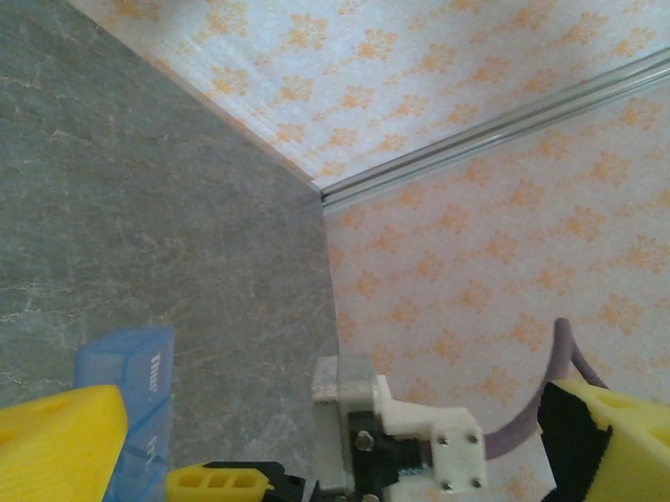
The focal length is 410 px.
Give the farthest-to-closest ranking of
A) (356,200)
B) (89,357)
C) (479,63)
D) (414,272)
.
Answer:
(356,200) → (414,272) → (479,63) → (89,357)

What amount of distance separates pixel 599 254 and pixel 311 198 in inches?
18.42

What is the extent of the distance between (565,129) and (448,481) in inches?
27.71

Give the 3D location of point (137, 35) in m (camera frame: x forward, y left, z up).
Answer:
(0.460, 0.217, 0.245)

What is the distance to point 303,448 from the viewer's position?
0.514 m

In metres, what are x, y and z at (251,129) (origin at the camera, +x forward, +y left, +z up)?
(0.633, 0.120, 0.189)

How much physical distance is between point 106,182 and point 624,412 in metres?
0.407

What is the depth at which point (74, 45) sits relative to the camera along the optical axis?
387mm

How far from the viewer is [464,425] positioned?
12.3 cm

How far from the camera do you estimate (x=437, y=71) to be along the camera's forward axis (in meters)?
0.584

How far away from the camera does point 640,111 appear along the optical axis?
2.041 ft

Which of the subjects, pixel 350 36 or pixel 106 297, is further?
pixel 350 36

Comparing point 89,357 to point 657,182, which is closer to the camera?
point 89,357

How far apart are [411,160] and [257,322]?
17.25 inches

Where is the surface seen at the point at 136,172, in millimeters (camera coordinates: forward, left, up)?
(409, 193, 80)

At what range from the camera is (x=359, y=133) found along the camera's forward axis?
69.5 cm

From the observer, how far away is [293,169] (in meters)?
0.723

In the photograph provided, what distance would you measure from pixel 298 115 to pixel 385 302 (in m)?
0.357

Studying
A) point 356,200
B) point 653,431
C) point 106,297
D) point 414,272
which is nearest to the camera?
point 653,431

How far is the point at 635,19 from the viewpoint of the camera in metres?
0.543

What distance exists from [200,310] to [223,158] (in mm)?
219

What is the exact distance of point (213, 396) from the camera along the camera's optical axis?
412 mm

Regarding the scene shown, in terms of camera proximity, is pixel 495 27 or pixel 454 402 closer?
pixel 495 27
